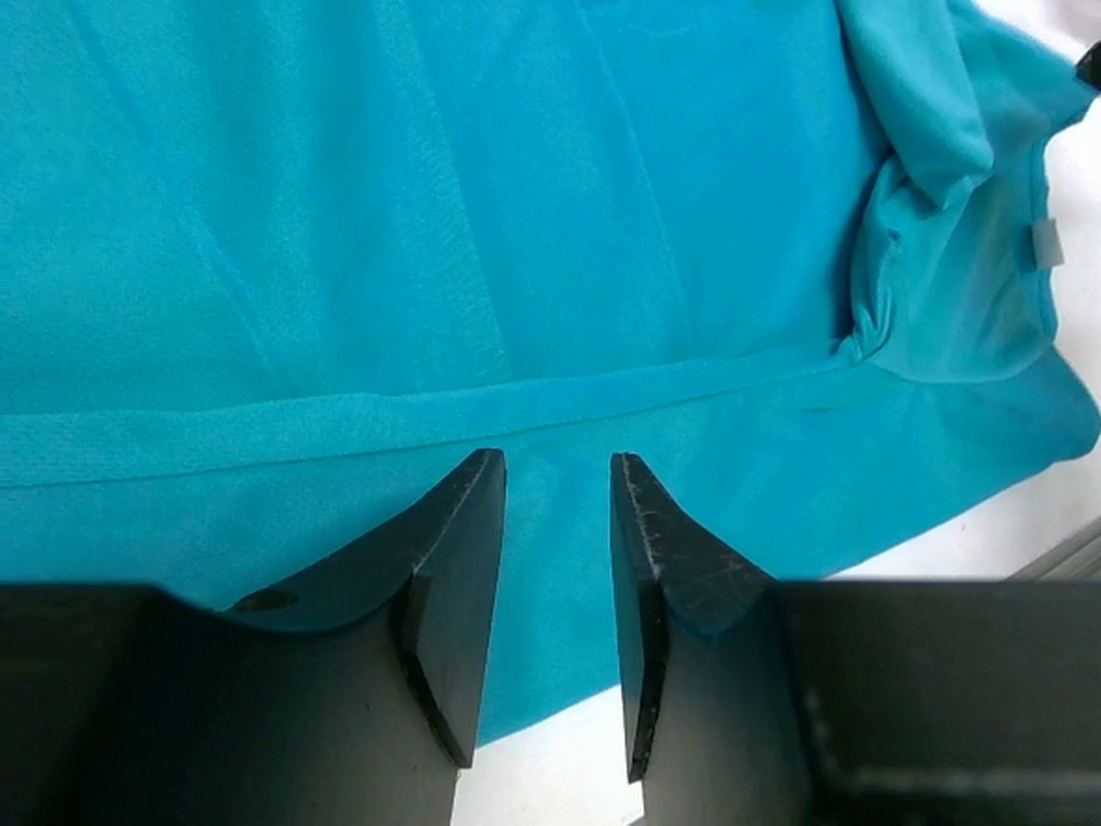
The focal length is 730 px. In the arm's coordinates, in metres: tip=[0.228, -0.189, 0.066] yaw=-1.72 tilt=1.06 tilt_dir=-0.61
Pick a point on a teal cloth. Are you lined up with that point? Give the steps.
Teal cloth: at (365, 207)
Where the gripper would land if it went straight down: (436, 453)
Offset right in the image ≈ -0.019 m
Offset up in the image ≈ 0.062 m
Image right, in the arm's axes = (cos(yaw), sin(yaw)) = (cos(-1.72), sin(-1.72)) = (-0.149, -0.989)
Image up, in the arm's axes = (-sin(yaw), cos(yaw)) = (0.989, -0.149)
Move = offset right × image right + offset up × image up = -0.019 × (-0.149, -0.989) + 0.062 × (0.989, -0.149) = (0.064, 0.010) m
Goal = tip + move = (0.228, -0.189) + (0.064, 0.010) = (0.292, -0.179) m
Distance to move = √(0.064² + 0.010²) = 0.065 m
Lined up (within 0.02 m)? 0.065 ≥ 0.02, so no
